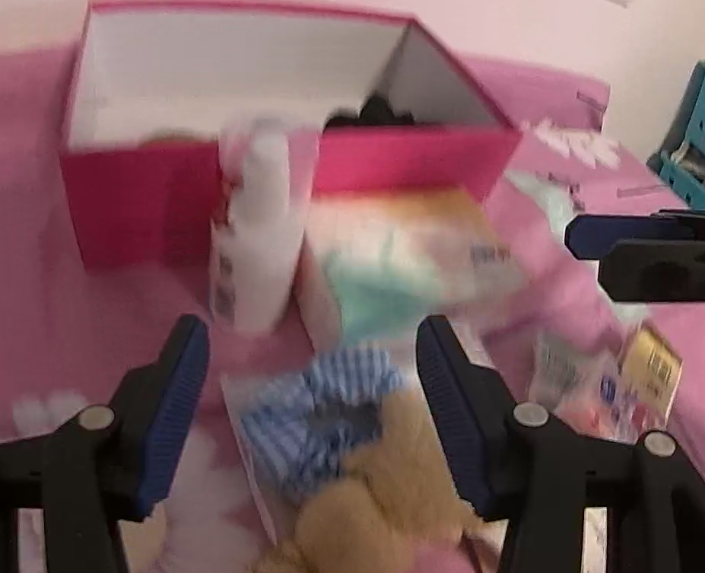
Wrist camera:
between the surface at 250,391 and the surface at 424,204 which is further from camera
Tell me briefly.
The surface at 424,204, it's more distant.
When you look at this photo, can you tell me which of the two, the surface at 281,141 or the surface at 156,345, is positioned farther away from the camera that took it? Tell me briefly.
My answer is the surface at 156,345.
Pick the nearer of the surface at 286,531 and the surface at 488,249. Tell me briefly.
The surface at 286,531 is nearer.
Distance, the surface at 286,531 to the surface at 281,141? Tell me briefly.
Close to 16.9 cm.
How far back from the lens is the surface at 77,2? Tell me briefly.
28.2 cm, roughly.
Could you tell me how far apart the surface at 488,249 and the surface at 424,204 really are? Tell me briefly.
About 4.8 cm, straight-line.
